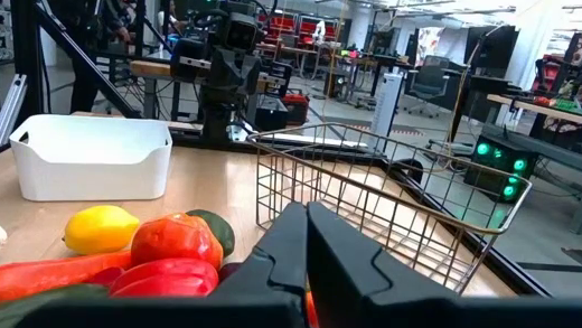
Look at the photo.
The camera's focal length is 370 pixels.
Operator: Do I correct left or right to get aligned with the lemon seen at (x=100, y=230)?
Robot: From what I can see, left.
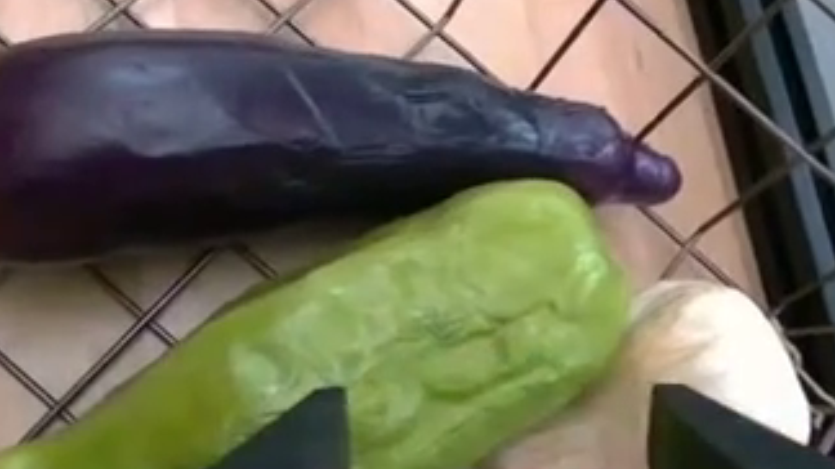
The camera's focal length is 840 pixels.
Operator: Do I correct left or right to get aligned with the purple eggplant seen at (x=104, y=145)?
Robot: From what I can see, left.
